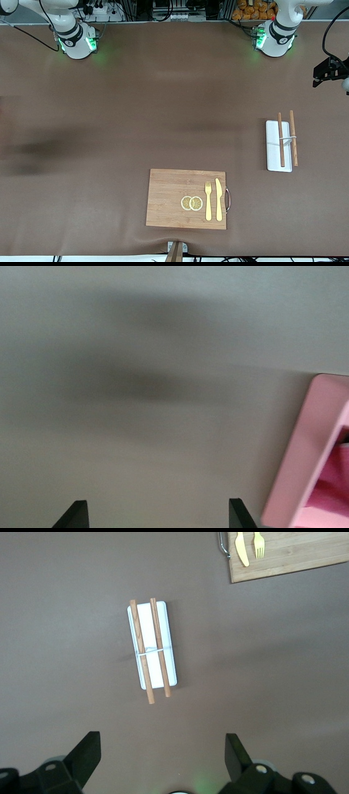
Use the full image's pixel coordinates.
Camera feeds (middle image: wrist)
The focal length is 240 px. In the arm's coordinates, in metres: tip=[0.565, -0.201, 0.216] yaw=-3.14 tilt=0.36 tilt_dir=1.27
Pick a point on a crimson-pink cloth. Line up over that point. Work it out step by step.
Crimson-pink cloth: at (348, 480)
Where the gripper would land: (182, 391)
Gap right in the picture: about 0.232 m
Gap up in the picture: about -0.097 m
Picture right, in the arm's axes = (cos(yaw), sin(yaw)) = (cos(-3.14), sin(-3.14)) = (-1.000, -0.002)
Picture up, in the arm's axes = (-sin(yaw), cos(yaw)) = (0.002, -1.000)
Move = gap right * picture right + gap up * picture up = 0.232 * (-1.000, -0.002) + (-0.097) * (0.002, -1.000) = (-0.232, 0.097) m
Goal = tip + move = (0.565, -0.201) + (-0.232, 0.097) = (0.333, -0.104) m
Length of the move = sqrt((-0.232)^2 + 0.097^2) = 0.251 m
Lined up before moving (within 0.02 m)? 0.251 >= 0.02, so no
